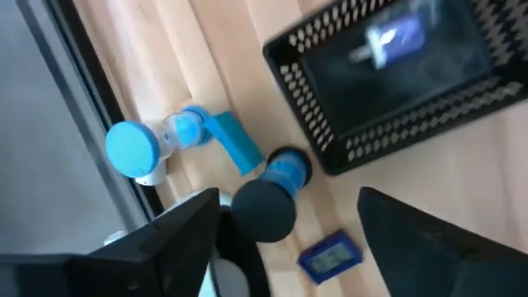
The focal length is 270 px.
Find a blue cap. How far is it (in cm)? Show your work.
Pixel: (133, 145)
Opposite edges: (119, 122), (145, 174)
Size in the image = √((145 - 119)² + (174 - 122)²) = 58 px
Physical size ≈ 4.2 cm
Distance = focal length × physical size / size in the image = 270 × 4.2 / 58 = 19.6 cm
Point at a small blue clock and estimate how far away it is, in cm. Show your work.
Pixel: (332, 256)
Opposite edges: (304, 270), (354, 244)
Size in the image = √((354 - 304)² + (270 - 244)²) = 56 px
Physical size ≈ 6.0 cm
Distance = focal length × physical size / size in the image = 270 × 6.0 / 56 = 28.9 cm
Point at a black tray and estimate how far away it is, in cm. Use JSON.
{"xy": [411, 107], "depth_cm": 22.1}
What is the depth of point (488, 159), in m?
0.217
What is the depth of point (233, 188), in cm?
29.7
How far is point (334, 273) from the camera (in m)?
0.272
